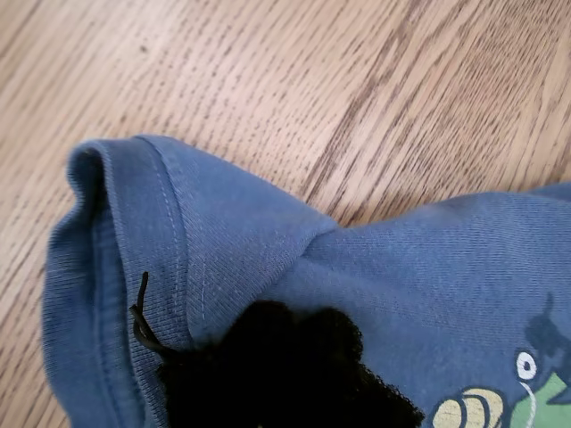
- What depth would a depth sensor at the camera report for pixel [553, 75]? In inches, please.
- Approx. 5.3 inches.
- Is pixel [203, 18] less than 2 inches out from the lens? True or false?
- False.
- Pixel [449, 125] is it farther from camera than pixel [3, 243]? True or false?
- True.
